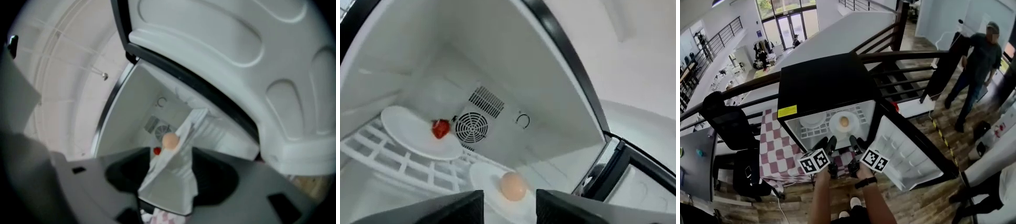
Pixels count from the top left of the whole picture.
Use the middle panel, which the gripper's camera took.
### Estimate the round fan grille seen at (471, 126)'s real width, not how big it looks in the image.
It measures about 3.1 inches.

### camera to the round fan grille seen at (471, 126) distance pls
Looks like 12.0 inches.

